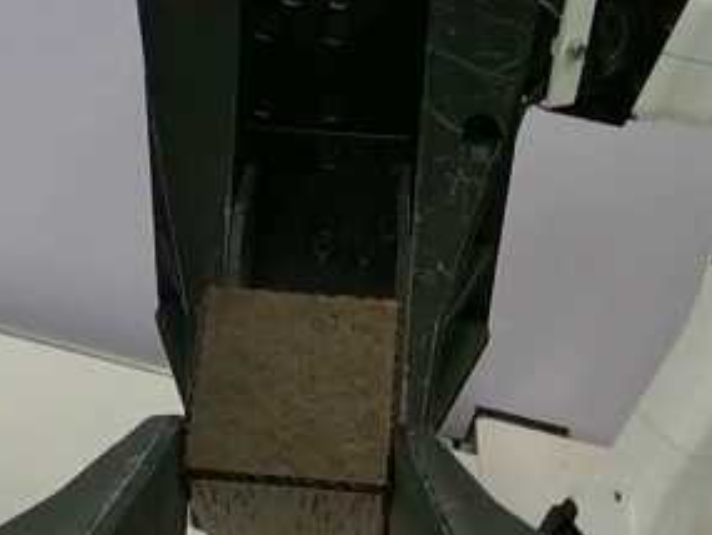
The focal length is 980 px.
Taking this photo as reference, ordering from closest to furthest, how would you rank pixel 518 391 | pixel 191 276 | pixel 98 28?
1. pixel 191 276
2. pixel 98 28
3. pixel 518 391

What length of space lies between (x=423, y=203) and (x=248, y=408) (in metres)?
0.073

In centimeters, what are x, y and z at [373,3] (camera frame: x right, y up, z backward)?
(0.4, 5.5, -20.7)

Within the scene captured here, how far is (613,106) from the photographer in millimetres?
340

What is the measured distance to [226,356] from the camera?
0.136m

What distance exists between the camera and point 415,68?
0.214m

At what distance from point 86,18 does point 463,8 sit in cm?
65.3

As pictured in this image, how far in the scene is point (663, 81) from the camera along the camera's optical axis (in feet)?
1.152

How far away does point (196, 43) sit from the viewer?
19.2 centimetres

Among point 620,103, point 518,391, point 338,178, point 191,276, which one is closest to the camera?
point 191,276

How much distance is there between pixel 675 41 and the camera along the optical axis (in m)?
0.342

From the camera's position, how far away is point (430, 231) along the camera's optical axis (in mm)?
192

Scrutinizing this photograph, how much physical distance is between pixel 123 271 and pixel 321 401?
2.573 feet

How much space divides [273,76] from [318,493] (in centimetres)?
11.2

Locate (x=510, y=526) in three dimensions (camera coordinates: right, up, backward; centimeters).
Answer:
(1.6, -2.7, -10.0)

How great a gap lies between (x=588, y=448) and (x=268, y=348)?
0.833 m

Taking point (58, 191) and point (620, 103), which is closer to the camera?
point (620, 103)

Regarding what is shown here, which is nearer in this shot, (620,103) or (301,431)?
(301,431)

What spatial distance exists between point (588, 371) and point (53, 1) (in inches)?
22.29

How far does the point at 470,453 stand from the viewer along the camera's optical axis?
2.898ft

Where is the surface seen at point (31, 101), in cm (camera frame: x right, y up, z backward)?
(-27.2, 13.8, -81.7)

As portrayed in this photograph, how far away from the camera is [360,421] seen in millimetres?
132

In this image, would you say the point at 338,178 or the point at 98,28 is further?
the point at 98,28
